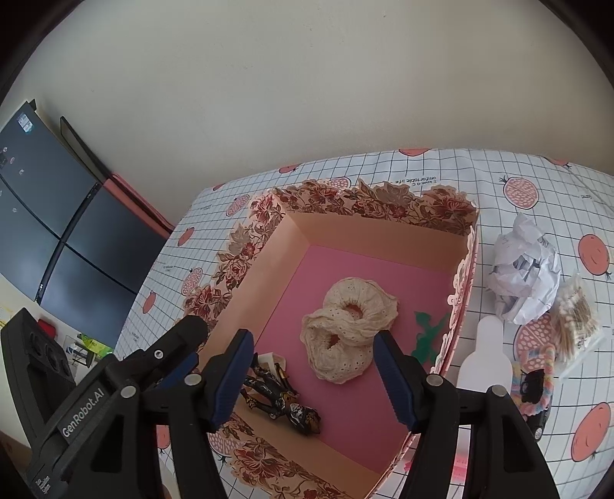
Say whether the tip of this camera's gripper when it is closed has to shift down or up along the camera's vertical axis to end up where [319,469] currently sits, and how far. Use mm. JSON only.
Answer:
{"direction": "down", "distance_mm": 119}

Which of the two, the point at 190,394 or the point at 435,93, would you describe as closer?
the point at 190,394

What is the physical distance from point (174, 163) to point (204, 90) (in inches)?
17.29

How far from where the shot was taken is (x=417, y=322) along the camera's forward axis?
22.0 centimetres

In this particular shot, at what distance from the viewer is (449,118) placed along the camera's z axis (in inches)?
12.52

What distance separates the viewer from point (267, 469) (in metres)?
0.12

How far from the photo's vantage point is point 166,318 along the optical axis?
44.3 cm

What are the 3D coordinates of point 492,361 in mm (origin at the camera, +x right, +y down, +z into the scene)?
(157, 78, 149)

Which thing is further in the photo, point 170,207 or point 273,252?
point 170,207

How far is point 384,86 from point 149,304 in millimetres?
742

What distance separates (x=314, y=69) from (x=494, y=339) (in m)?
0.51

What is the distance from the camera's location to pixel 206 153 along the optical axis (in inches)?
26.17

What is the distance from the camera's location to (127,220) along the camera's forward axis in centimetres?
111.4

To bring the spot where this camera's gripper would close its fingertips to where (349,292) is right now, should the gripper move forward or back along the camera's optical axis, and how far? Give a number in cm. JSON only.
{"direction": "forward", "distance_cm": 11.4}

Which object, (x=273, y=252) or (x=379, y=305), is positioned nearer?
(x=379, y=305)

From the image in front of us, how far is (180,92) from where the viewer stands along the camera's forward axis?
17.53 inches

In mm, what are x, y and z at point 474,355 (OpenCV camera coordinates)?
(143, 74, 162)

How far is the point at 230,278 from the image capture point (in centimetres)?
25.2

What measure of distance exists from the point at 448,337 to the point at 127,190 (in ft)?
5.53

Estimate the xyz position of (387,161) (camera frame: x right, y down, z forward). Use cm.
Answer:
(13.6, -19.6, 37.4)

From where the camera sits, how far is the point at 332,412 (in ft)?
0.69

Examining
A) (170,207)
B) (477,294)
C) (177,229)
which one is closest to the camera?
(477,294)

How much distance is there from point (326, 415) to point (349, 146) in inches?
20.34

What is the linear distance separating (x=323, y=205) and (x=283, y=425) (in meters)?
0.23

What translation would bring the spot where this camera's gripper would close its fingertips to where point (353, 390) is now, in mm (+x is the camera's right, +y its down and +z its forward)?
(41, 84, 85)

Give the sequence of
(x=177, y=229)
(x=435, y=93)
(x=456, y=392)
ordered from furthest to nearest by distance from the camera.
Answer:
(x=177, y=229), (x=435, y=93), (x=456, y=392)

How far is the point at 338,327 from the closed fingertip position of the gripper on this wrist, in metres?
0.08
